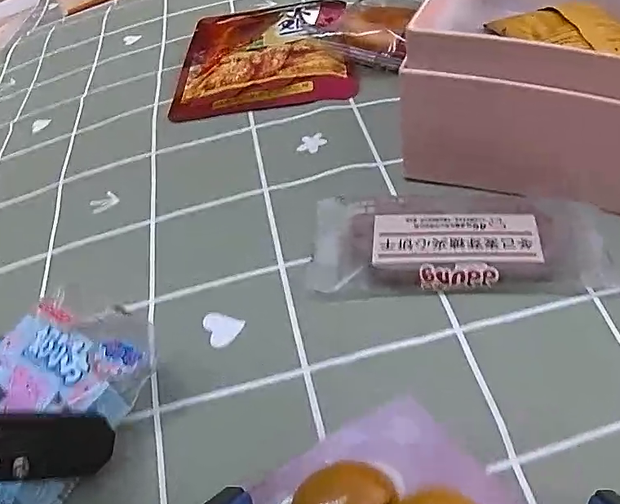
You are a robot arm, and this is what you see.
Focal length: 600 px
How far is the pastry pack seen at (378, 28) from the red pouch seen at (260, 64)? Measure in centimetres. Straight line: 6.6 centimeters.
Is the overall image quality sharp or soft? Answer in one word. Soft
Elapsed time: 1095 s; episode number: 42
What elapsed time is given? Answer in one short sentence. The elapsed time is 1095 s.
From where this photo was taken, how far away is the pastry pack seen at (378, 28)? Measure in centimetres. Roughly 31.4 centimeters.
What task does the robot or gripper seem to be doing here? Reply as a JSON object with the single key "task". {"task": "picking up or sorting packaged snacks on a table"}
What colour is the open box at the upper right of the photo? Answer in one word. Pink
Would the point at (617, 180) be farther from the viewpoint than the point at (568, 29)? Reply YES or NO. NO
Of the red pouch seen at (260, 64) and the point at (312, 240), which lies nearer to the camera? The point at (312, 240) sits closer.
